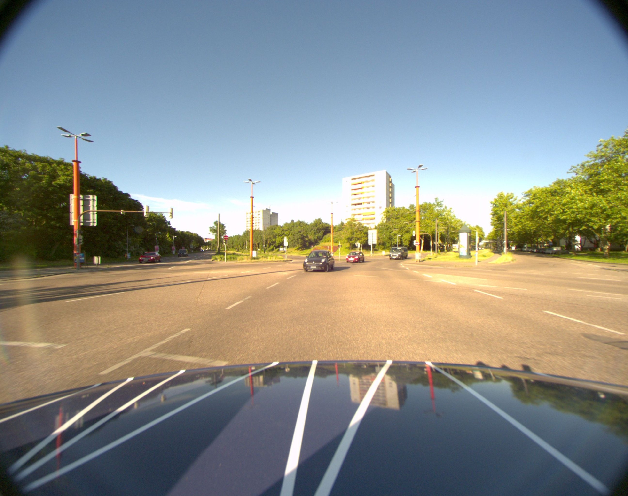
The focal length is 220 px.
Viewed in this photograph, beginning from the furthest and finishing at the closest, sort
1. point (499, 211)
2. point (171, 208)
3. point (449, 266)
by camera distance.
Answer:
point (499, 211) > point (449, 266) > point (171, 208)

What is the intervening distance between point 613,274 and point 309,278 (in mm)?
24615

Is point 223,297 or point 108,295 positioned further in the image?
point 108,295

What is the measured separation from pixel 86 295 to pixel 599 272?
1383 inches

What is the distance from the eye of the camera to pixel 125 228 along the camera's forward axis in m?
35.9

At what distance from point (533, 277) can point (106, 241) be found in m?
52.0

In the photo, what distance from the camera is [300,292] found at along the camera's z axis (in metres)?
8.48

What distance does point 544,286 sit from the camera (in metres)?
11.2

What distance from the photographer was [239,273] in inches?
594

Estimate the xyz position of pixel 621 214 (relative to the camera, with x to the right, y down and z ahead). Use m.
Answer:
(34.17, -4.03, 24.59)

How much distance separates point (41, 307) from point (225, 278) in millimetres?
6727

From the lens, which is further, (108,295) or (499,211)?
(499,211)

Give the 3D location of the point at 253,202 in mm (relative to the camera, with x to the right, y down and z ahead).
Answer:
(-9798, -7554, 34814)

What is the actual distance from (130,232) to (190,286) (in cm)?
3959

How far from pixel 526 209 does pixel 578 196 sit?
13.5 metres

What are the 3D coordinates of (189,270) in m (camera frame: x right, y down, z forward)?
(-10.41, 1.66, 18.29)

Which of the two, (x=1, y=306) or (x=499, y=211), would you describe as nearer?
(x=1, y=306)

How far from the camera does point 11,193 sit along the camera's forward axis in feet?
79.3

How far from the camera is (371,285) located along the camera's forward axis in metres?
10.6

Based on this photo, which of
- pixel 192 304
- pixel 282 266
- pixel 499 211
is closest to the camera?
pixel 192 304

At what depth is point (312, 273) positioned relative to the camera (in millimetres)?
15109

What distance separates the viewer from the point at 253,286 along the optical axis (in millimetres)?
10007

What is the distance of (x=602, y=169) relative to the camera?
99.3ft
